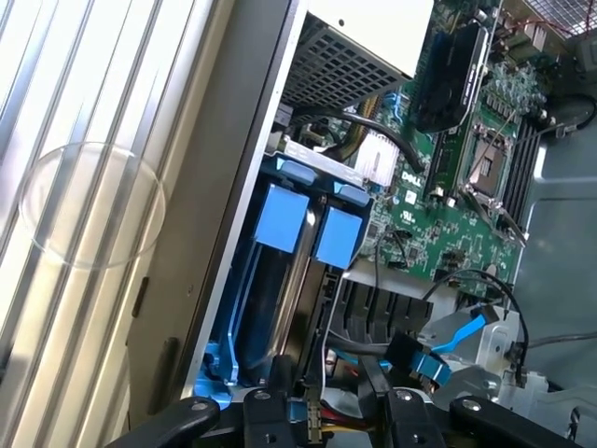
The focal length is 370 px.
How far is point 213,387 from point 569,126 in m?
0.502

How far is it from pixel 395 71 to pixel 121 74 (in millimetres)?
210

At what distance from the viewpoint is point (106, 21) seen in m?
0.269

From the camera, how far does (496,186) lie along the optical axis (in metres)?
0.432

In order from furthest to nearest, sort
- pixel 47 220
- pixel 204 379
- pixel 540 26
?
pixel 540 26 → pixel 47 220 → pixel 204 379

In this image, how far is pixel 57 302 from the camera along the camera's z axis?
0.263 metres

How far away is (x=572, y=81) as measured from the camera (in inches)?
17.62

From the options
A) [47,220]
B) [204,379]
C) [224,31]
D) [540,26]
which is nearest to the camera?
[204,379]

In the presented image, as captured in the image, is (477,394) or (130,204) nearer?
(477,394)

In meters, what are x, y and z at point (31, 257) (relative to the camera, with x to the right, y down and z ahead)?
(-0.187, 0.020, 0.255)

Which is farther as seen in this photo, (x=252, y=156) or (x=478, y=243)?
(x=478, y=243)

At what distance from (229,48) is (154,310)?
0.180 m

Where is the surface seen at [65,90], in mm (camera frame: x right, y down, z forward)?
(-166, -99, 260)

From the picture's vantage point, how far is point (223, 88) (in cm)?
22.6

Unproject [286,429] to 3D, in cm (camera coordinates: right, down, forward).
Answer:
(-0.2, 4.6, 8.2)

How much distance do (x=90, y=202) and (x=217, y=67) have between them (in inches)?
5.44

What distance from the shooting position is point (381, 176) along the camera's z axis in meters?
0.344

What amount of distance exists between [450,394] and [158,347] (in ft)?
0.663

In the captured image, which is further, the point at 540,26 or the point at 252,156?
the point at 540,26

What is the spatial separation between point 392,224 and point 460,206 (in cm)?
10.0

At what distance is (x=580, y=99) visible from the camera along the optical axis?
1.446ft

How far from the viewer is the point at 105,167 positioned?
27.3 cm

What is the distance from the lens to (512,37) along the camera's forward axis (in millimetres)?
411
